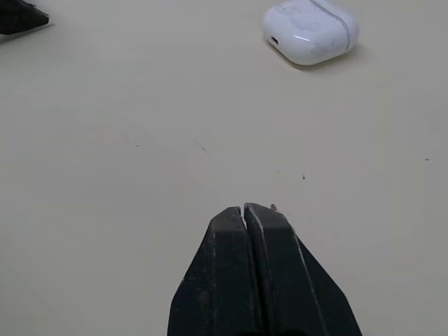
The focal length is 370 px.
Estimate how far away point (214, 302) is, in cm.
6.1
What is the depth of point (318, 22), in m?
0.214
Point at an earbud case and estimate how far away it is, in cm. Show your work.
Location: (309, 30)
Edge pixels: (269, 43), (351, 15)
Apparent size = sqrt((351 - 269)**2 + (43 - 15)**2) = 87 px
Actual size ~ 5.0 cm
Distance from the camera = focal length * actual size / apparent size = 370 * 5.0 / 87 = 21.3 cm
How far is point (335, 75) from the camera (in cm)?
22.9
